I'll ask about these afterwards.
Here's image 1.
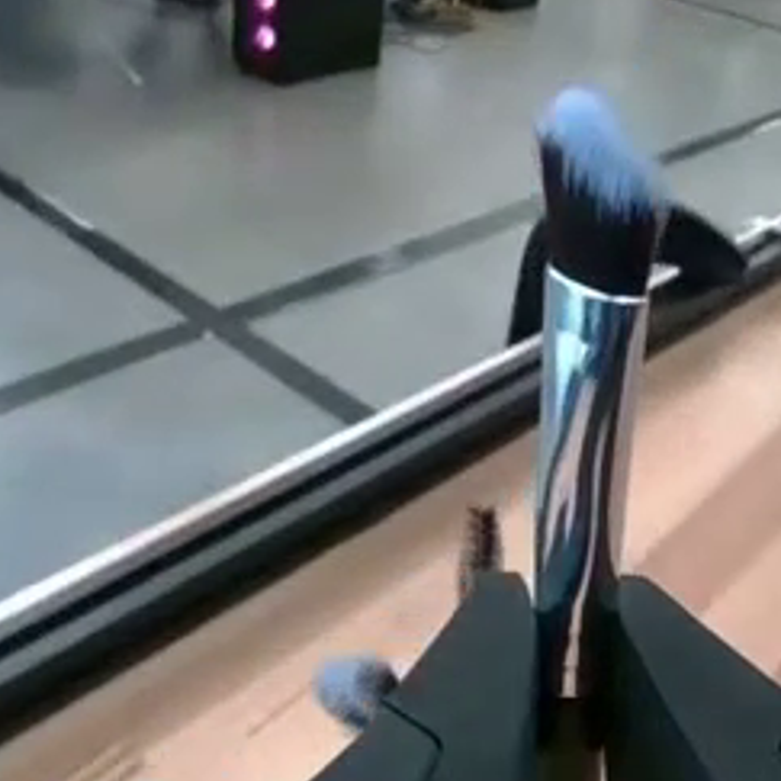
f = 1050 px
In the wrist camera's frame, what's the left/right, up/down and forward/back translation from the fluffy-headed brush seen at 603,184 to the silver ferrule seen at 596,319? left: 0.000 meters, down: 0.010 meters, forward: 0.003 meters
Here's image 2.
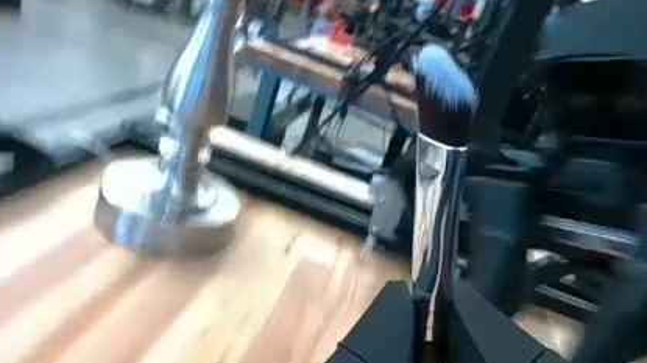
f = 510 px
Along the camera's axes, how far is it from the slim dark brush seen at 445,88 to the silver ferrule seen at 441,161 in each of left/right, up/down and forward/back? left: 0.000 meters, down: 0.012 meters, forward: 0.004 meters
